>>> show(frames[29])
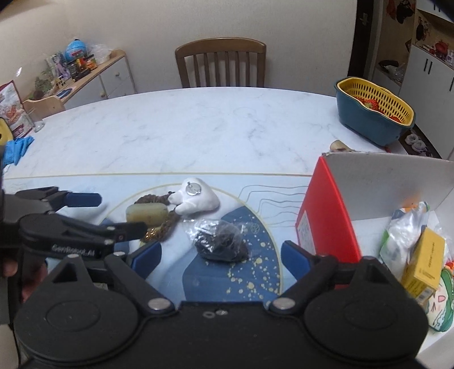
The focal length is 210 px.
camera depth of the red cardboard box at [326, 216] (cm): 14.9
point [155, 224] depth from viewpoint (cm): 23.9
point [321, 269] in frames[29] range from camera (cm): 7.7
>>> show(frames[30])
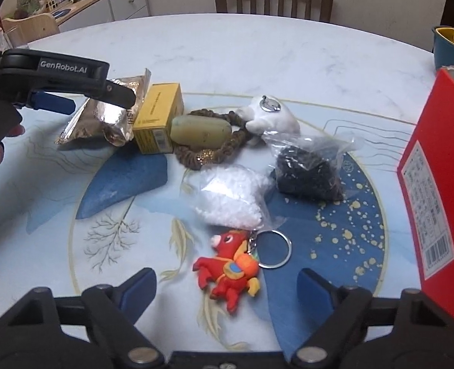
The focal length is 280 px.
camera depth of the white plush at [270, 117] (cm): 23.8
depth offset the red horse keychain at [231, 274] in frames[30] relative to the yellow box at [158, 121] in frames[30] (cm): -7.1
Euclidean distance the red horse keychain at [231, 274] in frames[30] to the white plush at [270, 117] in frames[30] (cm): 13.8
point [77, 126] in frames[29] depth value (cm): 45.9
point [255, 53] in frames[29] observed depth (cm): 90.0
